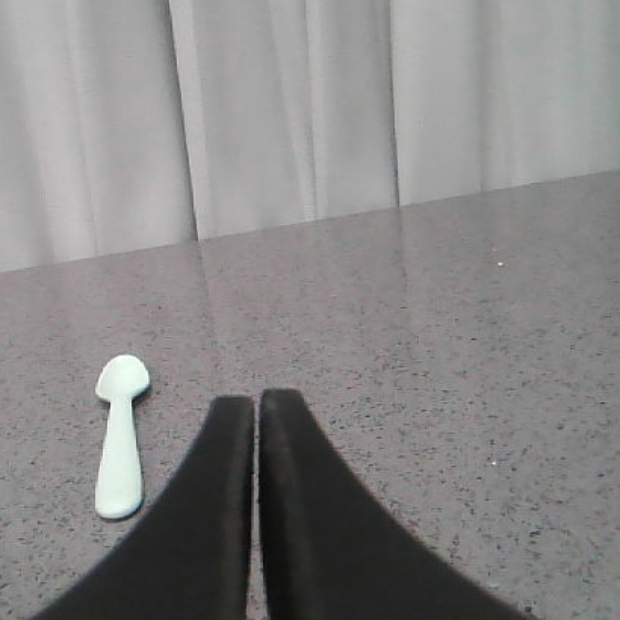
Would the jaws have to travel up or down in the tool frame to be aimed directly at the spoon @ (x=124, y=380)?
Move down.
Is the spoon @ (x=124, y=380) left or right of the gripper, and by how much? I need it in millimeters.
74 mm to the left, roughly.
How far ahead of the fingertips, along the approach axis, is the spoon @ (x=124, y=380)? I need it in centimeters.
That'd be 30.2 cm.
